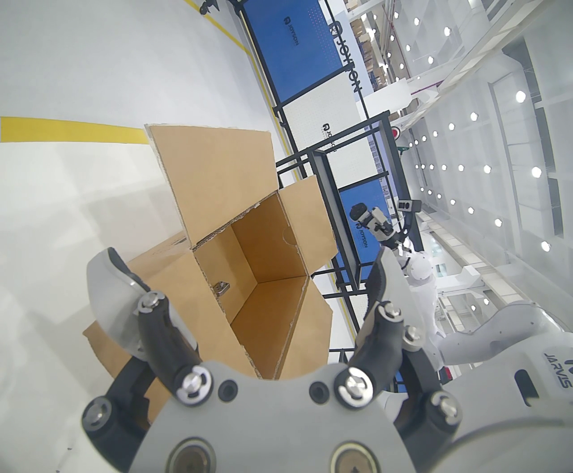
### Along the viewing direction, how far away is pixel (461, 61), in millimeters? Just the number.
3191

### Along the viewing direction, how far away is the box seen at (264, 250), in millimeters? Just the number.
543

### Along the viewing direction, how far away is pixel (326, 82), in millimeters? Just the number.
2687

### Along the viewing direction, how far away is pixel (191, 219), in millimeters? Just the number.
221

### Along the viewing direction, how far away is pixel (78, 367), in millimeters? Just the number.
236

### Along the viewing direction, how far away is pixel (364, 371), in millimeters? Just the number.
63

